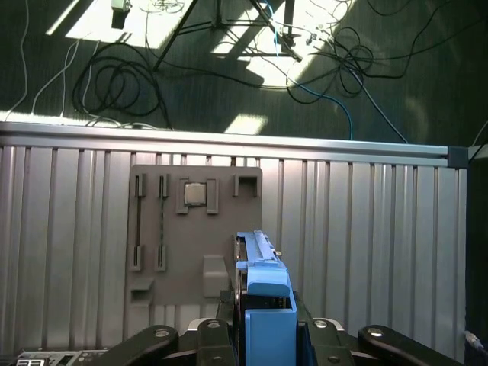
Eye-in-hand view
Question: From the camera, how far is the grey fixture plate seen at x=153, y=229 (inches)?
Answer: 18.4 in.

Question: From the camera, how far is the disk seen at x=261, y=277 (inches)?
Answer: 4.9 in.

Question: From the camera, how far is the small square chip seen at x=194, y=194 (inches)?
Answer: 18.5 in.

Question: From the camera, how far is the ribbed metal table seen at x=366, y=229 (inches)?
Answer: 20.3 in.

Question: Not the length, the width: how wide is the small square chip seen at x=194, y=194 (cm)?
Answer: 3.2 cm.

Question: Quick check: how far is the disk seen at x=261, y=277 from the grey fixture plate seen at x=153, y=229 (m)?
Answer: 0.376 m.

